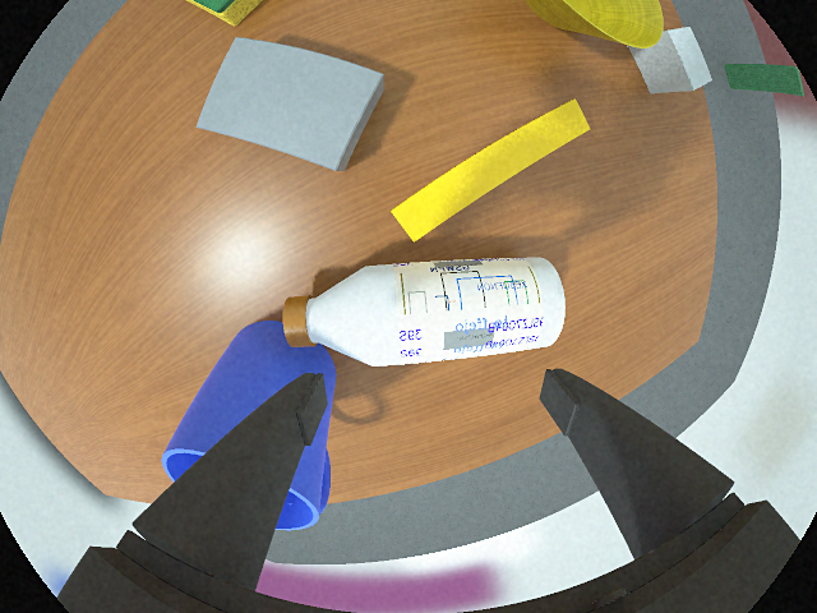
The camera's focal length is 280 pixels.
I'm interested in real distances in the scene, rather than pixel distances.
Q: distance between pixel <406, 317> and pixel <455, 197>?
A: Roughly 8.0 cm.
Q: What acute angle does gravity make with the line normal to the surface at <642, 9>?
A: Roughly 62°.
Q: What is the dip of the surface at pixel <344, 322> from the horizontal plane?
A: Roughly 35°.
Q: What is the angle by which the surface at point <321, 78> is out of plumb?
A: Roughly 90°.
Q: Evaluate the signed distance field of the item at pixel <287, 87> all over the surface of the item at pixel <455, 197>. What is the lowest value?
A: Roughly 3.7 cm.
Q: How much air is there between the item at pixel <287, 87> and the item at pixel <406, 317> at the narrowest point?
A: Roughly 5.3 cm.
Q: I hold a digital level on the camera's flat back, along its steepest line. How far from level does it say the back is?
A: Roughly 27°.
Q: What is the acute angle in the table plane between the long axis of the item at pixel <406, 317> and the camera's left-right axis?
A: Roughly 2°.
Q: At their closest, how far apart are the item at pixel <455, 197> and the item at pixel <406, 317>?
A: Roughly 1.5 cm.
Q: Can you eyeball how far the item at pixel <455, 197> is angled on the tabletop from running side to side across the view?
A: Roughly 35°.
